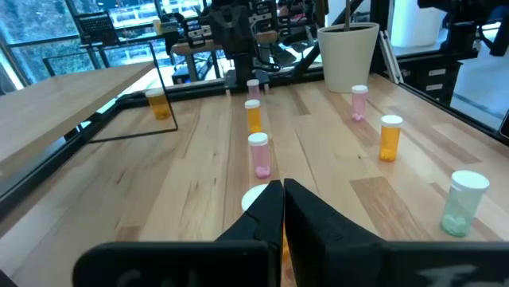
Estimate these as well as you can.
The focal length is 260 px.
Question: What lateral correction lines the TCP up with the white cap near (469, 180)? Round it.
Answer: Right: 7in

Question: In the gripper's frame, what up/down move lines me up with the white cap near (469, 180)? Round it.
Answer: Down: 2in

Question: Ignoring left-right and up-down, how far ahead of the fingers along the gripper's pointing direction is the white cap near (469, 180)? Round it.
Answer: 4in

